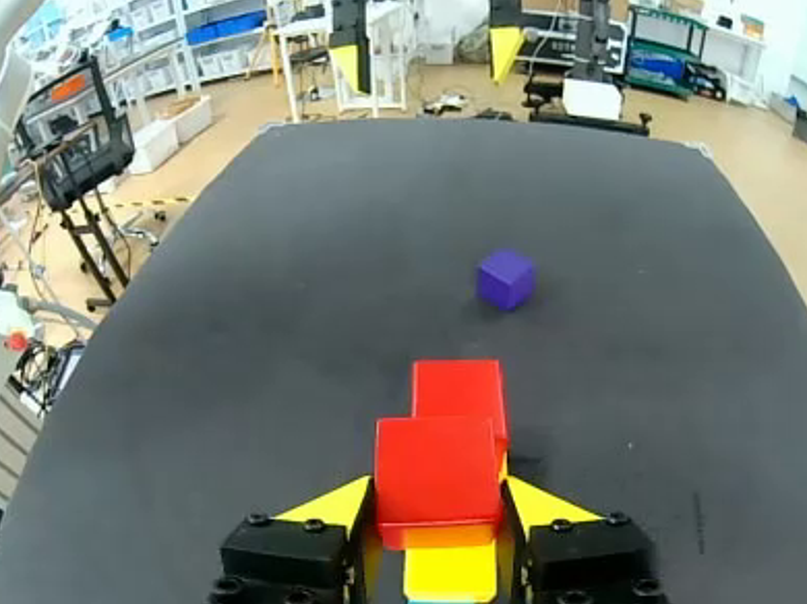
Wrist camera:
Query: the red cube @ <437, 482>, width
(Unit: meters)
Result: 0.030 meters
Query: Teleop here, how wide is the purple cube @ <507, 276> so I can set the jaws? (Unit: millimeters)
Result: 44 millimeters
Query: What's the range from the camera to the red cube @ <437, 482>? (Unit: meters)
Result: 0.101 meters
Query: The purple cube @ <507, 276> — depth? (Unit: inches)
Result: 12.3 inches
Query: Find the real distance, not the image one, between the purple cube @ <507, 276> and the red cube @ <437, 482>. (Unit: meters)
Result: 0.228 meters
